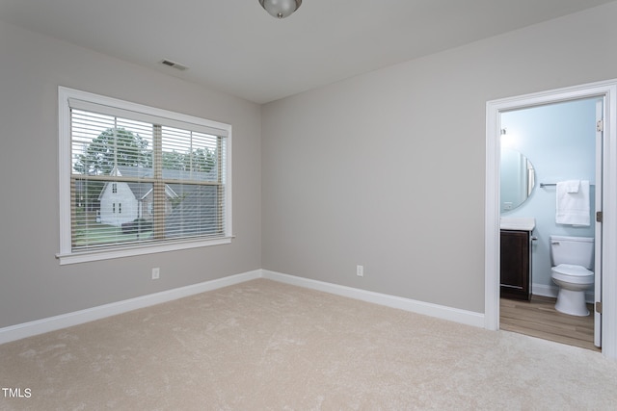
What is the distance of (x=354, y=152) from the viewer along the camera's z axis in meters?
3.68

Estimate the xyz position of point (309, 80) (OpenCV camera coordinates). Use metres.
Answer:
(0.02, -1.53, 3.76)

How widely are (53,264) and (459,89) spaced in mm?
4105

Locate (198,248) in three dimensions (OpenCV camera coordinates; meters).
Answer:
(-1.41, 0.55, 3.91)

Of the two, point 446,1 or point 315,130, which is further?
point 315,130

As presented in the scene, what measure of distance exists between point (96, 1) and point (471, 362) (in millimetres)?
3774

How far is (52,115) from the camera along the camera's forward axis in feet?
9.09

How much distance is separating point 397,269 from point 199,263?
2.44 metres

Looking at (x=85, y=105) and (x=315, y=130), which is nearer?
(x=85, y=105)

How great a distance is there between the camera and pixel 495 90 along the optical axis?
2.75 metres

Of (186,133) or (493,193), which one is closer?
(493,193)

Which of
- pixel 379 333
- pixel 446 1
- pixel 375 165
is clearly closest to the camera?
pixel 446 1

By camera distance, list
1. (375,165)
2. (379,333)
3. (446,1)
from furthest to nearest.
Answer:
(375,165) > (379,333) > (446,1)

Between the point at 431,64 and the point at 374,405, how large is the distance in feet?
9.88

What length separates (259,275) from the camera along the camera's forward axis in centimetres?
471

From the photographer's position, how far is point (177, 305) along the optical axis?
342 centimetres

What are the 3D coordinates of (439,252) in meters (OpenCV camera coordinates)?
(1.31, 0.47, 3.08)

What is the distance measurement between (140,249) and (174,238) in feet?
1.45

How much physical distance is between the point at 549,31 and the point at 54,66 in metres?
4.27

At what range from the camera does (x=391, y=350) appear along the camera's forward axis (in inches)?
93.8

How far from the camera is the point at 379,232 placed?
350 centimetres

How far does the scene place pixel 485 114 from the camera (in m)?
2.80

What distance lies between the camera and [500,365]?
218cm
